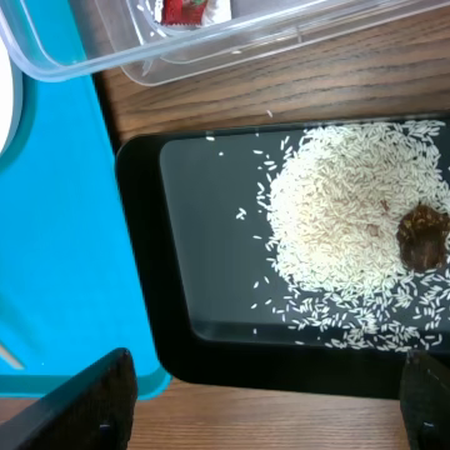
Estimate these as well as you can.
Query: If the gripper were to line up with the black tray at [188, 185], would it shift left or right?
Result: left
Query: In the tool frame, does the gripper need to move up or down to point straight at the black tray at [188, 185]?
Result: down
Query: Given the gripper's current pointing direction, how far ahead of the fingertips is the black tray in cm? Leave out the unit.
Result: 20.4
